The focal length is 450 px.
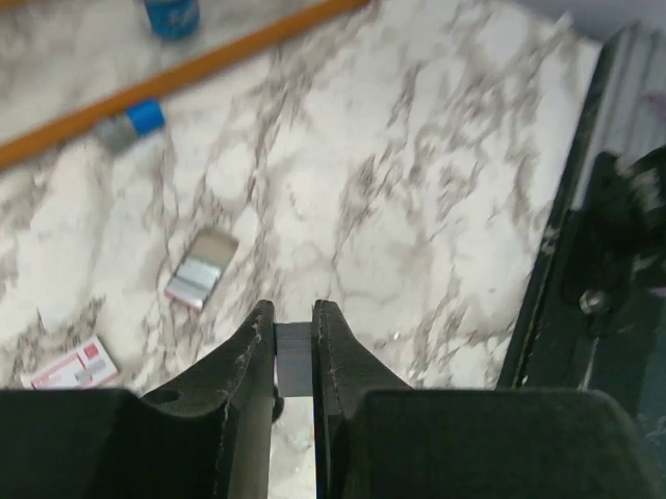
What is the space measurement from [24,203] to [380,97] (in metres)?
0.39

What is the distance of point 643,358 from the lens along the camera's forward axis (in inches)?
18.76

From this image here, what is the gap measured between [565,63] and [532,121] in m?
0.11

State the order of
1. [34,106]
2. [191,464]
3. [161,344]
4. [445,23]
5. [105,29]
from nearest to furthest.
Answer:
1. [191,464]
2. [161,344]
3. [34,106]
4. [105,29]
5. [445,23]

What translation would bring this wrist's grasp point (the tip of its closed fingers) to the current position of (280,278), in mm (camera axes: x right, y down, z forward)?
(-40, 8, 292)

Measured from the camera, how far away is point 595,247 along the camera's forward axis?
499mm

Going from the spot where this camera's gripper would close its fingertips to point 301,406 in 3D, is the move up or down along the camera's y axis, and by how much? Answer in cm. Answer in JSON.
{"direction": "down", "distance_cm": 12.4}

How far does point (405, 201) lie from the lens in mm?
488

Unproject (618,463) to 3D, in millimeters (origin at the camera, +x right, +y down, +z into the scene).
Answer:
(20, 15, 32)

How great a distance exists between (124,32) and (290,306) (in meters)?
0.35

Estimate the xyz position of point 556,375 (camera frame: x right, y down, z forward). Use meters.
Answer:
(0.225, 0.128, 0.457)

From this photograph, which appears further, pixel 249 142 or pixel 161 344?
pixel 249 142

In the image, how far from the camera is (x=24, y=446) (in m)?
0.03

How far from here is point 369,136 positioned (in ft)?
1.65

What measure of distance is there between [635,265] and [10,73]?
68.3cm

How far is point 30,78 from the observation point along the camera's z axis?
45.4 cm

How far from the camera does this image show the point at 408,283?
46.2cm

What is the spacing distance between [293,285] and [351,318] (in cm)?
6.5

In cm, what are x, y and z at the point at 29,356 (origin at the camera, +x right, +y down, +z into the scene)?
(-26.7, 9.4, 38.4)

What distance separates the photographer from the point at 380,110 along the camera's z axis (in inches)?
20.26

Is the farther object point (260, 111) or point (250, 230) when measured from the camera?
point (260, 111)

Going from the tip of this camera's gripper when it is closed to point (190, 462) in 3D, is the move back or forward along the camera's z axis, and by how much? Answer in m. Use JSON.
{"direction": "back", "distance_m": 0.098}

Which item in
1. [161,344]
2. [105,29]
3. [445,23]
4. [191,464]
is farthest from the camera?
[445,23]

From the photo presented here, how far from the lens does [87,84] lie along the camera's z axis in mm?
463

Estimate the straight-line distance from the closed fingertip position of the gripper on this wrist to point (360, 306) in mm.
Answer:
303

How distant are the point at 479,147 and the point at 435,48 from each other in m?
0.14

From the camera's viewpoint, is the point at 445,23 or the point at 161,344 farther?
the point at 445,23
